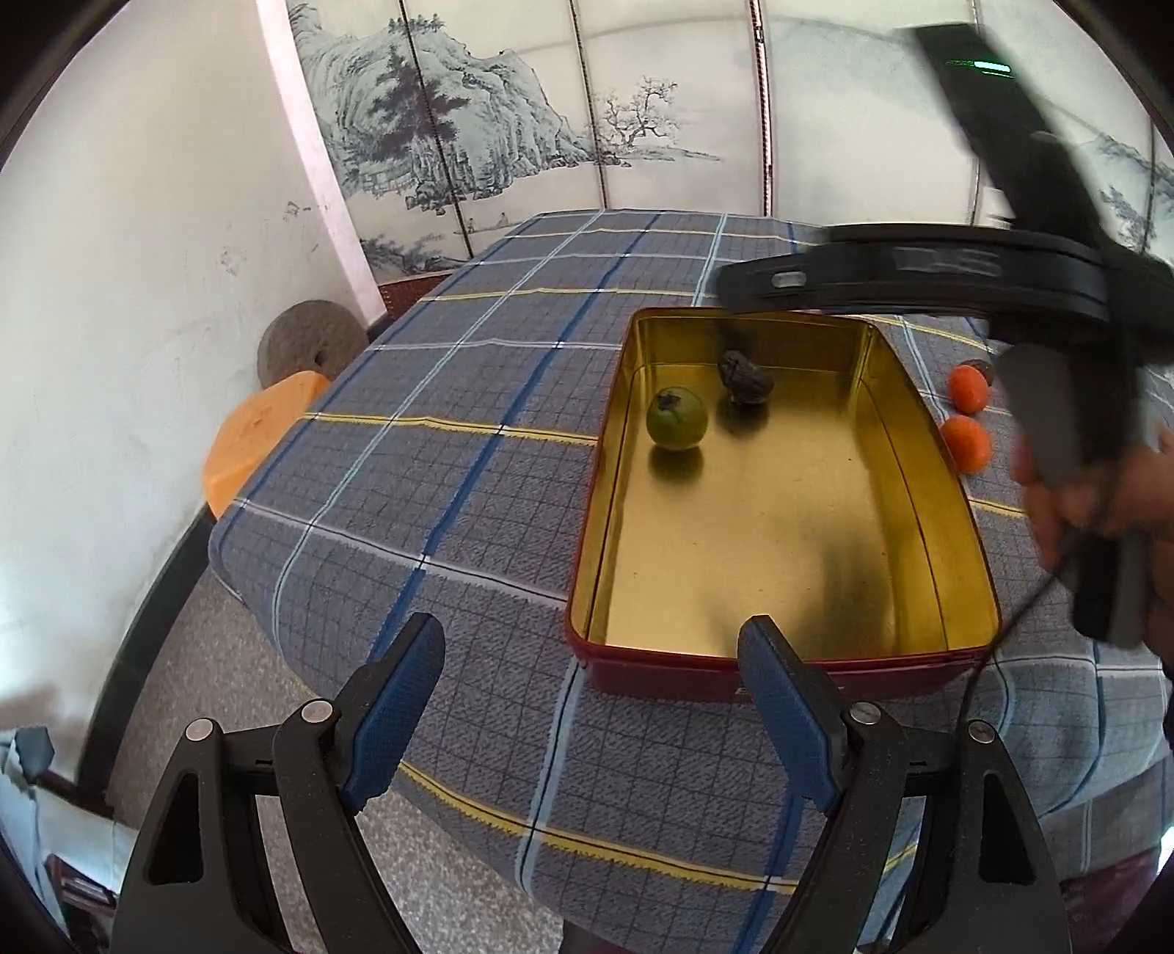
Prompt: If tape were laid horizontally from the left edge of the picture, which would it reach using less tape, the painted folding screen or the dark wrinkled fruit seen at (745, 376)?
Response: the painted folding screen

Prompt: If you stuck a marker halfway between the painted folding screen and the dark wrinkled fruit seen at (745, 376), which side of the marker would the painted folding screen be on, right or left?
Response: left

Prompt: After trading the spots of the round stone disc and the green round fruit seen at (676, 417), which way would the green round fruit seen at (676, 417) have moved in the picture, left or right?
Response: left

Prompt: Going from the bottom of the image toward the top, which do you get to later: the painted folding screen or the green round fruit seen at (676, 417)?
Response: the painted folding screen

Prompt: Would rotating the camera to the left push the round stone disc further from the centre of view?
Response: no

